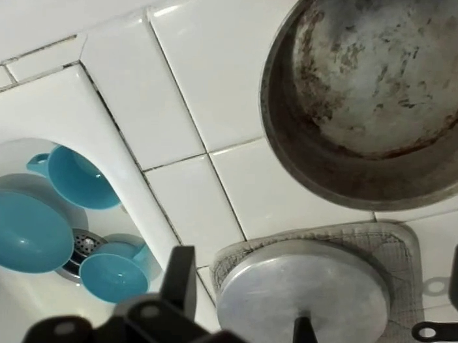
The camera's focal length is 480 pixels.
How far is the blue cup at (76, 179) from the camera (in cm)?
54.8
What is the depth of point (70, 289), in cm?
75.0
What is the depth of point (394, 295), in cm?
43.3
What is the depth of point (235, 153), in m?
0.369
